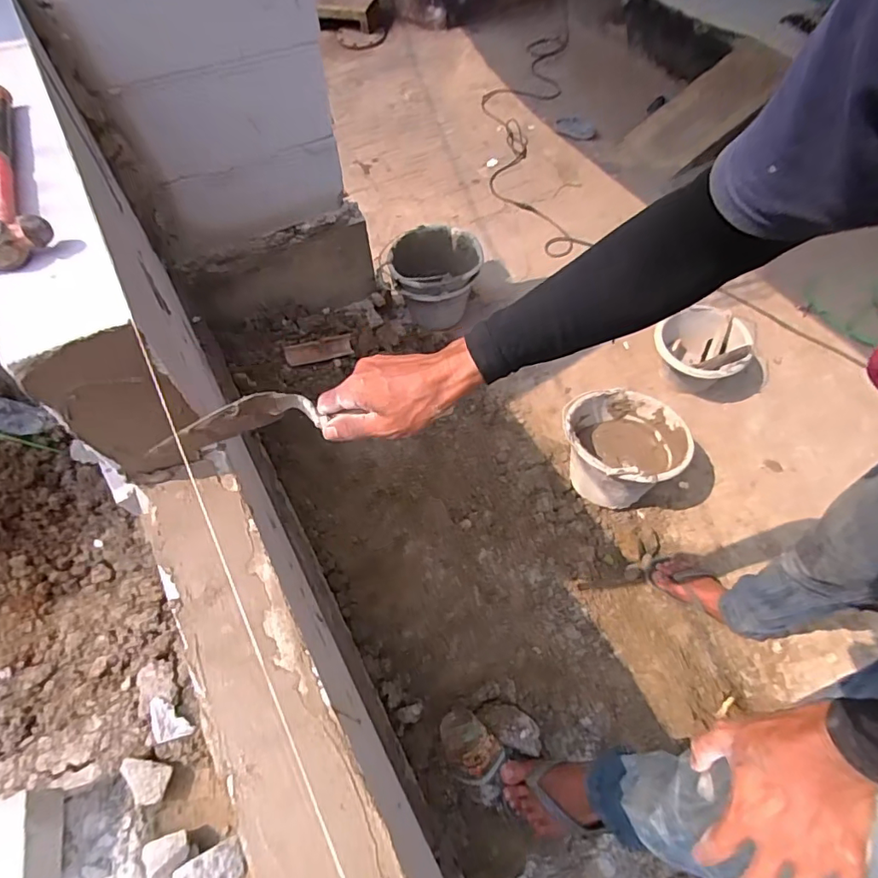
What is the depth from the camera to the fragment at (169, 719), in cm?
83.9
